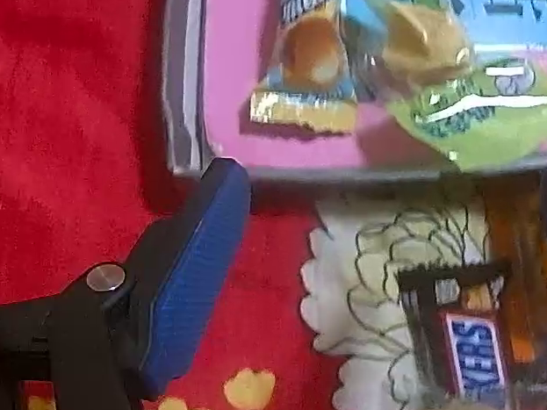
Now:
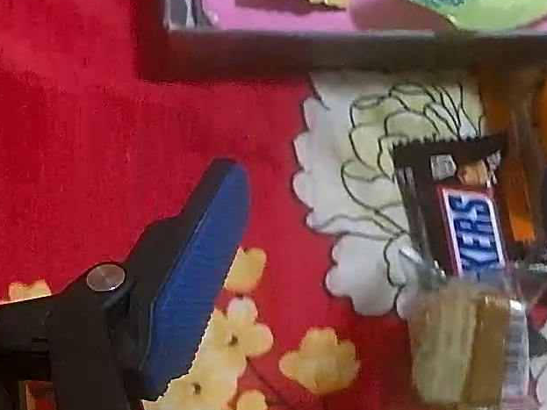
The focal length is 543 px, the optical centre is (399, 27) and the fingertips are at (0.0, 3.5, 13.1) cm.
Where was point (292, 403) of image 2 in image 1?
out of view
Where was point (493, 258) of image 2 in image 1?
[493, 379]
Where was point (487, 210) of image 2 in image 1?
[489, 334]
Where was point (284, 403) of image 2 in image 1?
out of view
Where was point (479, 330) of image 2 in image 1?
out of view
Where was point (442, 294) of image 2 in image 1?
out of view
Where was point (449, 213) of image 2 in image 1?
[452, 338]
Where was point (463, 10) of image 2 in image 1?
[469, 139]
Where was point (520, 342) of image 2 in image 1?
out of view
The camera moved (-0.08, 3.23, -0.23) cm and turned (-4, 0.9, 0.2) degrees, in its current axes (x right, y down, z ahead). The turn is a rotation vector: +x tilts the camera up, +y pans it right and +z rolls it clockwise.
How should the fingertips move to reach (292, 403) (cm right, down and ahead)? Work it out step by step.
Match in image 1: out of view, so can't triangulate
Estimated depth ≈ 13.2 cm
Right of the camera ≈ -3.2 cm
Down from the camera ≈ 11.3 cm
From the fingertips = (right, down, depth) − fingertips = (-3.2, 11.3, 13.2) − (0.0, 3.5, 13.1) = (-3.2, 7.8, 0.1) cm
Between the fingers? no
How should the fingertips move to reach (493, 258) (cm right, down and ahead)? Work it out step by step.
Match in image 1: (493, 379)
Lens distortion: too large to triangulate
Estimated depth ≈ 16.8 cm
Right of the camera ≈ 3.1 cm
Down from the camera ≈ 7.7 cm
From the fingertips = (right, down, depth) − fingertips = (3.1, 7.7, 16.8) − (0.0, 3.5, 13.1) = (3.1, 4.2, 3.7) cm
Between the fingers? no
